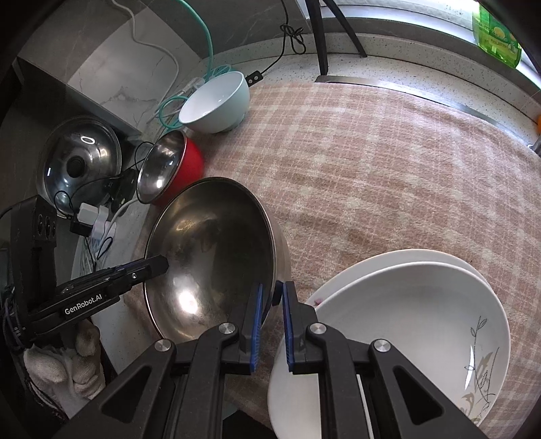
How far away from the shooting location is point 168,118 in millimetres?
447

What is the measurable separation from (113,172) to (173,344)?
638 millimetres

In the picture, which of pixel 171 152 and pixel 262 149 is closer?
pixel 262 149

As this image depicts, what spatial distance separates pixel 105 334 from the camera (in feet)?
1.213

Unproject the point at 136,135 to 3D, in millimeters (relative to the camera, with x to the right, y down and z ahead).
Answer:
(-376, -276, 443)

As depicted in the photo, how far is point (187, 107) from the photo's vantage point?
0.258 metres

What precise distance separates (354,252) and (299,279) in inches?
2.14

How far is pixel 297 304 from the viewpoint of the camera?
0.314ft

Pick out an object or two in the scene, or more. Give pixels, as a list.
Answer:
- white knit glove (64,365)
- steel lid (79,162)

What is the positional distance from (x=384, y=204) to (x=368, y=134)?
8.3 cm

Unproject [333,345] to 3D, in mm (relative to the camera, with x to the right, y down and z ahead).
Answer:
(22, 40, 66)

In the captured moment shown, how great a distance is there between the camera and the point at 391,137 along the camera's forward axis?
17.4cm

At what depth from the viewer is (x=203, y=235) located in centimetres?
18.1

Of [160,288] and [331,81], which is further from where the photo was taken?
[331,81]

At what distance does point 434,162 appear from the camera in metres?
0.149

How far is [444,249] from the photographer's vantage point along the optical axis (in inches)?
5.15

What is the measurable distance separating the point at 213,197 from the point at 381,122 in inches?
7.62

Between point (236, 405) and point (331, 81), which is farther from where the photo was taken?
point (331, 81)
